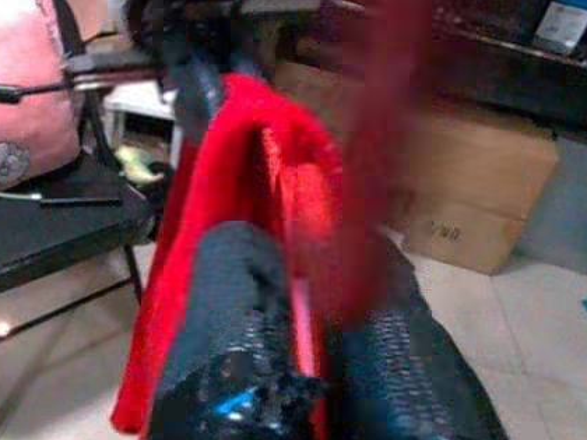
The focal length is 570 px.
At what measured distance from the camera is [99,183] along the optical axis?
3.189ft

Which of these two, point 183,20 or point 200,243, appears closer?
point 200,243

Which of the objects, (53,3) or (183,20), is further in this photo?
(53,3)

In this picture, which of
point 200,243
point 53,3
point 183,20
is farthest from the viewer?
point 53,3

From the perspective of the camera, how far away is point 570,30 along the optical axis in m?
1.322

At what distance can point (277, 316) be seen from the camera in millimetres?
67

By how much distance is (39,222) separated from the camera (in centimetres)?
87.5

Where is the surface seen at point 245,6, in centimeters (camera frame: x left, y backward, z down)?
(2.0, -23.2, -9.1)

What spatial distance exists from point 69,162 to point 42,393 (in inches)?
16.71

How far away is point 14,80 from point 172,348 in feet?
3.026

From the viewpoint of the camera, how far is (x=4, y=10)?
83.0 cm

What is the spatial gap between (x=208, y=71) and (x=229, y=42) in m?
0.032

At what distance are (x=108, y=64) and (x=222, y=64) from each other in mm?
51

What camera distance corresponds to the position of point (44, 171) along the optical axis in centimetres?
93.7

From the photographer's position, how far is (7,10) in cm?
83.2

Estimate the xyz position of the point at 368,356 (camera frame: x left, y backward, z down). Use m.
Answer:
(-0.008, -0.064, 0.015)

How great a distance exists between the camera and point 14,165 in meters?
0.886

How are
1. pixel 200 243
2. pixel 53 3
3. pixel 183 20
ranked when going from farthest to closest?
1. pixel 53 3
2. pixel 183 20
3. pixel 200 243

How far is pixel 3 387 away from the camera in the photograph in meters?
0.998

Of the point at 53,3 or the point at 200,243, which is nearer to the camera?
the point at 200,243

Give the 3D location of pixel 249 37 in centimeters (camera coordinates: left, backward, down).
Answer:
(1.9, -23.2, -7.7)

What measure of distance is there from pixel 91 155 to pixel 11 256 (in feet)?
0.940

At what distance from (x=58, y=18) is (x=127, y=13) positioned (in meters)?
0.795
